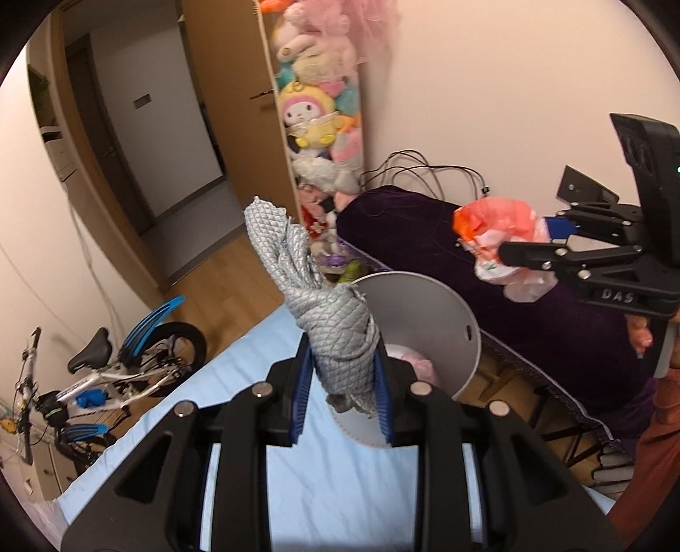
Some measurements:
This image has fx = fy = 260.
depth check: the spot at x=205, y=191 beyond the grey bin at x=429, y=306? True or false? True
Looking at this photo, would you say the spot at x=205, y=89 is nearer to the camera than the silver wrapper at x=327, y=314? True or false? False
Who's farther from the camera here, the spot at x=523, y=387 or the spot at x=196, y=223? The spot at x=196, y=223
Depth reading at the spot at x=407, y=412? 7.0 cm
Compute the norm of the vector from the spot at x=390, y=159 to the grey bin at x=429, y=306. 60.3 cm
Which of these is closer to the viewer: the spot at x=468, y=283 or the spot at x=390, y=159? The spot at x=468, y=283
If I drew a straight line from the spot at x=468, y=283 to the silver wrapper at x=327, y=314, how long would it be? 52.9 cm
